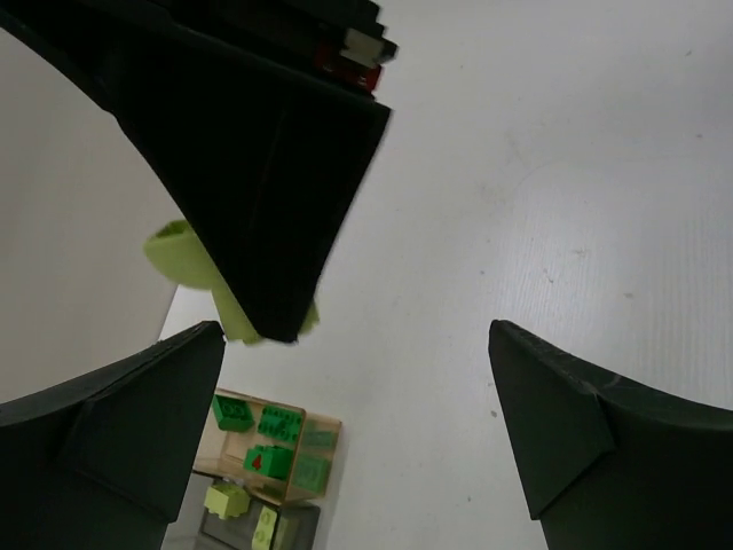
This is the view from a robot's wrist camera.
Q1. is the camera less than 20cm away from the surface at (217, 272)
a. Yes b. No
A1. a. Yes

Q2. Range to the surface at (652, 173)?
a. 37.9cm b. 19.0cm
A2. a. 37.9cm

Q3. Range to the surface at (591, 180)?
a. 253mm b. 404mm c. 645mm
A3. b. 404mm

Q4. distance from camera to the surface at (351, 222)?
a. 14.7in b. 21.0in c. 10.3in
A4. b. 21.0in

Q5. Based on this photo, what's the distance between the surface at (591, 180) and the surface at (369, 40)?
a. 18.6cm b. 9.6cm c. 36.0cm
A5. c. 36.0cm

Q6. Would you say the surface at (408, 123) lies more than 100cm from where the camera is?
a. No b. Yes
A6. a. No

